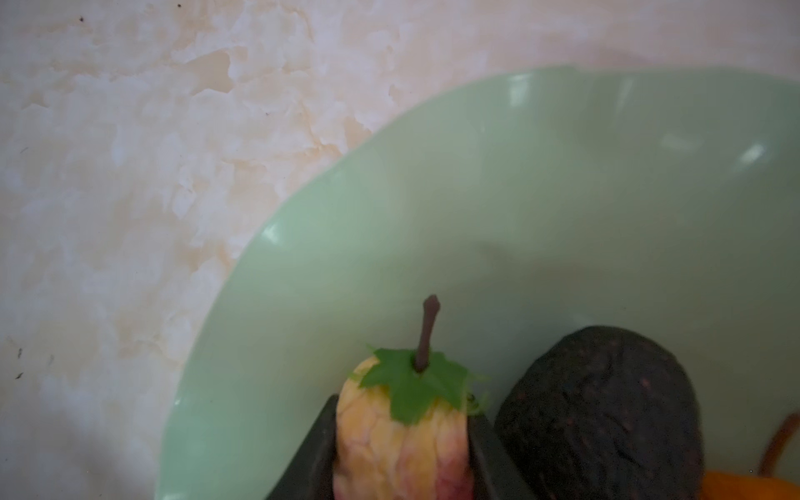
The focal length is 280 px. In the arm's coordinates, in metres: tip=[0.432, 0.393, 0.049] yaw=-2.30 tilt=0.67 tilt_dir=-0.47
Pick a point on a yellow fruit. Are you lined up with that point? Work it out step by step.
Yellow fruit: pixel (396, 461)
Where the gripper would land if it went straight down: (394, 409)
Gap right in the picture ≈ 0.006 m
Gap up in the picture ≈ -0.002 m
Picture right, in the arm's axes = (cos(yaw), sin(yaw)) = (cos(-2.30), sin(-2.30)) = (-0.666, -0.746)
Picture up, in the arm's axes = (-sin(yaw), cos(yaw)) = (0.746, -0.666)
Move = gap right * picture right + gap up * picture up = 0.006 * (-0.666, -0.746) + (-0.002) * (0.746, -0.666) = (-0.005, -0.003) m
New position = tip + move = (0.432, 0.393) + (-0.005, -0.003) = (0.427, 0.390) m
Distance to move = sqrt((-0.005)^2 + (-0.003)^2) = 0.006 m
Lined up (within 0.02 m)? 0.006 < 0.02, so yes
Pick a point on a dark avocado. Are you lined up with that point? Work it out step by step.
Dark avocado: pixel (598, 421)
Where the gripper would land if it went straight down: (394, 409)
Gap right in the picture ≈ 0.058 m
Gap up in the picture ≈ 0.005 m (measured in the arm's xy plane; from this camera angle, the point appears below the landing spot)
Picture right, in the arm's axes = (cos(yaw), sin(yaw)) = (cos(-2.30), sin(-2.30)) = (-0.666, -0.746)
Picture up, in the arm's axes = (-sin(yaw), cos(yaw)) = (0.746, -0.666)
Move = gap right * picture right + gap up * picture up = 0.058 * (-0.666, -0.746) + 0.005 * (0.746, -0.666) = (-0.035, -0.047) m
New position = tip + move = (0.432, 0.393) + (-0.035, -0.047) = (0.397, 0.346) m
Distance to move = sqrt((-0.035)^2 + (-0.047)^2) = 0.059 m
Lined up (within 0.02 m)? 0.059 >= 0.02, so no
